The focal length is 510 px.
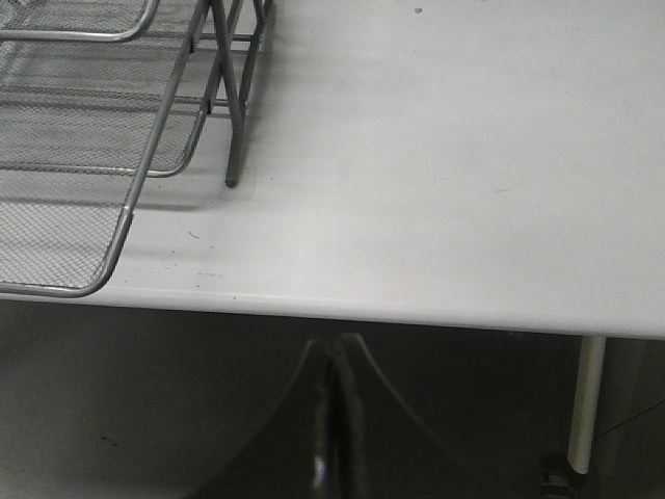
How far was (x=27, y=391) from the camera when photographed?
1.090m

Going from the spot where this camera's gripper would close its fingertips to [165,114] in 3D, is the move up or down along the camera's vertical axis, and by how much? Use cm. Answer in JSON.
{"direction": "up", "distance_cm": 11.5}

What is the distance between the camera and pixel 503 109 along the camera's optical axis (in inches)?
20.05

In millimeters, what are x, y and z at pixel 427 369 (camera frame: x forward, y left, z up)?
(1010, -193, -260)

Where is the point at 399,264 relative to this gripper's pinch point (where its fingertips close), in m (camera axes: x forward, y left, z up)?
(0.301, -0.054, 0.010)

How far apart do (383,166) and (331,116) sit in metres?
0.080

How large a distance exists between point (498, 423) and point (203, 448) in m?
0.572

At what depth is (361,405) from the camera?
0.083m

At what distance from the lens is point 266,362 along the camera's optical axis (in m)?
1.102

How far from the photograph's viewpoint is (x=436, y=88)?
526 mm

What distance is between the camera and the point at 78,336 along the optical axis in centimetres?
114.9

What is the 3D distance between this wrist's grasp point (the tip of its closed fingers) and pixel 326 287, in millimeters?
291

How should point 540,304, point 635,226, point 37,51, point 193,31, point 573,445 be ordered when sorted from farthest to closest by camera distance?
point 573,445
point 37,51
point 635,226
point 540,304
point 193,31

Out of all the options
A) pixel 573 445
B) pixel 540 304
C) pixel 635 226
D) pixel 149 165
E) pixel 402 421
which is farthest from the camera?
pixel 573 445

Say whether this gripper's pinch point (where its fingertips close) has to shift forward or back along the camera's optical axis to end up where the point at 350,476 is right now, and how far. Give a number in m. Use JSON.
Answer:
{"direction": "back", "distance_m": 0.046}

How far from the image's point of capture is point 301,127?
1.643 ft

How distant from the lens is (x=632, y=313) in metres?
0.391

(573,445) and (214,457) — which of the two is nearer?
(573,445)

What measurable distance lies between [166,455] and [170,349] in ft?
0.710

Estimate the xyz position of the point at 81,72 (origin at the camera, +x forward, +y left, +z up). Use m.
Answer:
(0.535, 0.257, 0.171)

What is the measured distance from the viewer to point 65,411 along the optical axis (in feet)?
3.496

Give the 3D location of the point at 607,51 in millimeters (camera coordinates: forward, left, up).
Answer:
(553, -298, 199)

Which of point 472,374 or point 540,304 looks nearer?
point 540,304

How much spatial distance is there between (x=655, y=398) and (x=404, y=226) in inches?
23.10

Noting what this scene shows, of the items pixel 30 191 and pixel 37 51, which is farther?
pixel 37 51

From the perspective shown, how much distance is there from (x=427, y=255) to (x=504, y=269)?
62mm

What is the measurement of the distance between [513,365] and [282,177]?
0.752 metres
